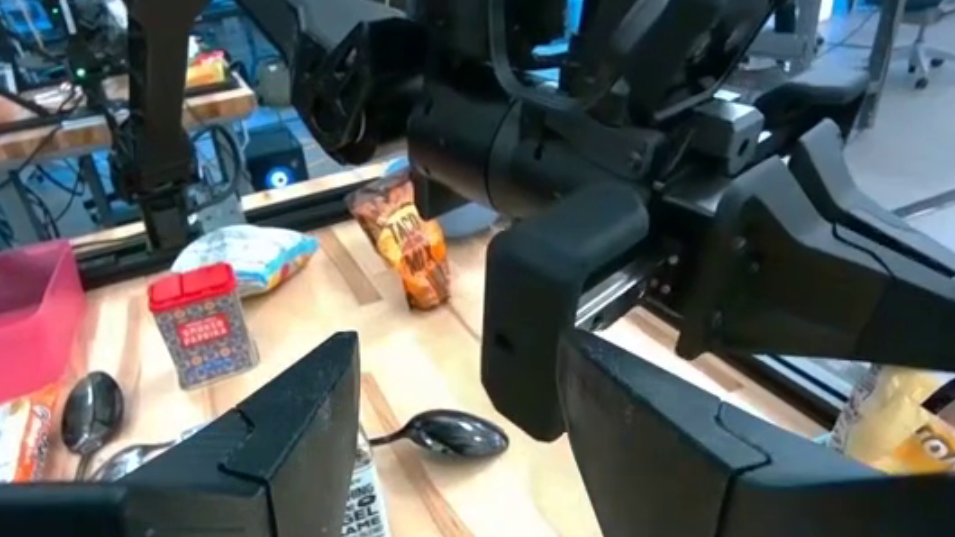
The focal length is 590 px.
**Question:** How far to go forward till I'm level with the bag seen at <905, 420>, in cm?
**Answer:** About 4.2 cm.

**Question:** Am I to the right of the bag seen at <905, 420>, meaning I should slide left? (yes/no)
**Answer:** No.

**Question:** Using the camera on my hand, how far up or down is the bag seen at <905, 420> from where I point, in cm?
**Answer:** Down: 4.4 cm.

